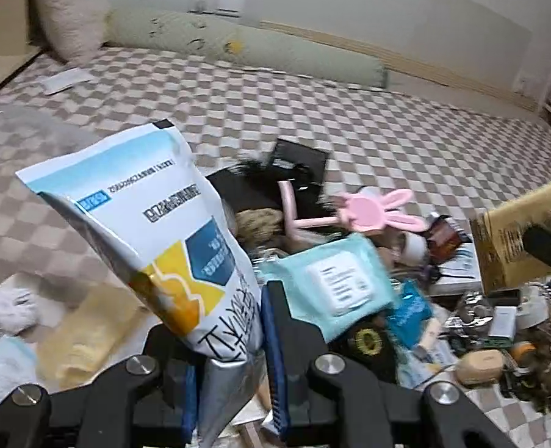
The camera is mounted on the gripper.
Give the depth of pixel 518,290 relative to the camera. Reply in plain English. Estimated at 46.4 centimeters.
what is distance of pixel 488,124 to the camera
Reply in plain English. Depth: 113.4 centimeters.
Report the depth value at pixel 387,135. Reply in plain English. The camera is 88.4 centimeters from pixel 387,135.
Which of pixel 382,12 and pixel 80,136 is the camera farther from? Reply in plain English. Pixel 382,12, I'd say.
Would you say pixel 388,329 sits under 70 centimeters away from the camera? Yes
